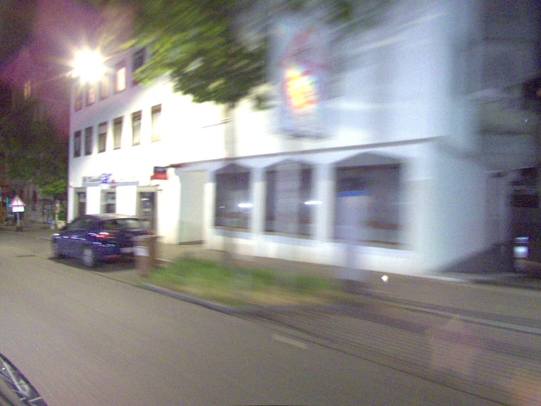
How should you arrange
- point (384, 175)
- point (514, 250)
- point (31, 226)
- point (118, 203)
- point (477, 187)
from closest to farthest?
point (384, 175) → point (477, 187) → point (118, 203) → point (514, 250) → point (31, 226)

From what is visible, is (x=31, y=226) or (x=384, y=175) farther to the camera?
(x=31, y=226)

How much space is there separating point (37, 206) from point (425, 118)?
29.7m

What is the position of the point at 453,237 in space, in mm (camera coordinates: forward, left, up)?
(8618, -4721, -853)

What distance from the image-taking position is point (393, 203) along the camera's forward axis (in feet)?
26.4

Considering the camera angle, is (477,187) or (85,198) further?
(85,198)

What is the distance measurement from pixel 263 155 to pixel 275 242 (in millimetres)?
2535

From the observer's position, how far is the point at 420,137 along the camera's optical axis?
22.2 feet

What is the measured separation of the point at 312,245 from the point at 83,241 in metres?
6.33

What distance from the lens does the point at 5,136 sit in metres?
22.6

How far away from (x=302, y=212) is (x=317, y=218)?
718 millimetres

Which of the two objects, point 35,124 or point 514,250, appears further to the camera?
point 35,124

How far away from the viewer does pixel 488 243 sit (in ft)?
39.9

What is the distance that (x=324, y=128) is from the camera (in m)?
6.04

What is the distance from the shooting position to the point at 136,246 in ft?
26.5

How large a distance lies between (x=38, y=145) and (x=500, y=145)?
25.4 meters

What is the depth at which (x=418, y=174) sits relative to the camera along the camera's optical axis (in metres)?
7.22

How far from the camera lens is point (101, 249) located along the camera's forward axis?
9000mm

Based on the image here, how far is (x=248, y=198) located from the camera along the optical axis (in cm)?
1137

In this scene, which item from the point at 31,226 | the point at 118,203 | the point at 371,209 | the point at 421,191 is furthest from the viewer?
the point at 31,226

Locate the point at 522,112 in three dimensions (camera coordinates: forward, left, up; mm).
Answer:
(8594, -6503, 2276)

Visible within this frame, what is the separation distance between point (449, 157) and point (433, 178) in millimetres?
1297

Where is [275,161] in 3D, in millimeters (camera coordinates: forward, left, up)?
(10145, -166, 1198)
